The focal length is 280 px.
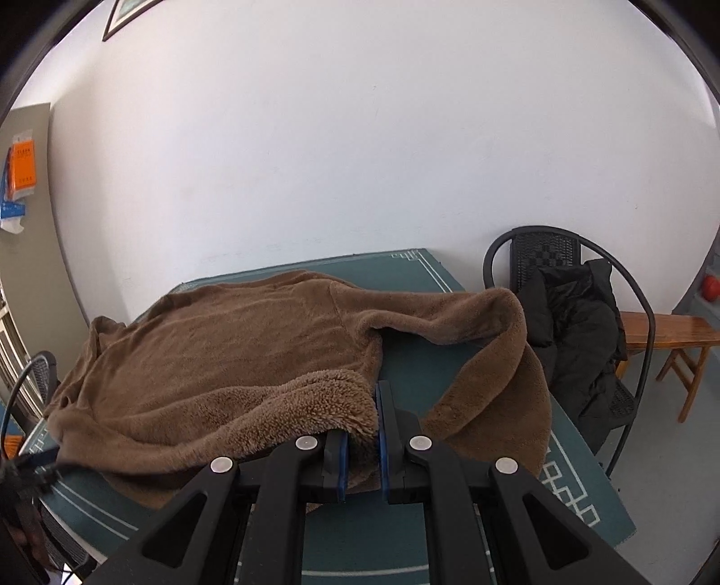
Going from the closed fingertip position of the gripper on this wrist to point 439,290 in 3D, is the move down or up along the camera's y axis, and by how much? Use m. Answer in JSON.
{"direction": "up", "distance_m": 0.077}

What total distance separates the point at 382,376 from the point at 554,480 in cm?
20.1

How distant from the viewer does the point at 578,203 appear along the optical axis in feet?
2.28

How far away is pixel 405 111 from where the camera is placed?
572 mm

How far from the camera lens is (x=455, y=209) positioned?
0.71 m

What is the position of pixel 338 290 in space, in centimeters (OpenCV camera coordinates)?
(-3.9, -3.5, 43.2)

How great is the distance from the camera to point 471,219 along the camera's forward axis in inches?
28.43

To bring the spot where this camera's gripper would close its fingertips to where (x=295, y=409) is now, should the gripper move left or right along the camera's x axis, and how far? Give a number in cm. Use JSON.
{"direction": "left", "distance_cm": 2.5}

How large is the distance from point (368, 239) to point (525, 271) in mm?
473

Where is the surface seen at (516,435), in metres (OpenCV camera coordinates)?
(0.123, 0.098, 0.183)

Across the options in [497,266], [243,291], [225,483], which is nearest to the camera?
[225,483]

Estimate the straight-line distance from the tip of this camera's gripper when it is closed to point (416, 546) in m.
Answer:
0.12

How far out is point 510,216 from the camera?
0.72m

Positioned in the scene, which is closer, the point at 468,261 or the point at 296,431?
the point at 296,431

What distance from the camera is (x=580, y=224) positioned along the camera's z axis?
2.397 feet

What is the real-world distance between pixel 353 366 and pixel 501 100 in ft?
2.69

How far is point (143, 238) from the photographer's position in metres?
0.66

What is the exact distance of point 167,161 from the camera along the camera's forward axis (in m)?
0.57

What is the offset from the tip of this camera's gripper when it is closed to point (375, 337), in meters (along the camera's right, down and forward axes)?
(0.014, -0.008, 0.202)

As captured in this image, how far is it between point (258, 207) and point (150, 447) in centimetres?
64.8

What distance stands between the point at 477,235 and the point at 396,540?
0.78m

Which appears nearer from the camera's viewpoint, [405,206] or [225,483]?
[225,483]

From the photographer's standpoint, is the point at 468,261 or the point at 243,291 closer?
the point at 243,291

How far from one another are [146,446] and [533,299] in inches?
30.54

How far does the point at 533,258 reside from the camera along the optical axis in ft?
2.32

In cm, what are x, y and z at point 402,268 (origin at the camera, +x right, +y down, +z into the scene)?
(8.7, -9.8, 60.3)

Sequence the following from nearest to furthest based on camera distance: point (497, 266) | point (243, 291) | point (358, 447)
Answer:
point (358, 447) < point (243, 291) < point (497, 266)
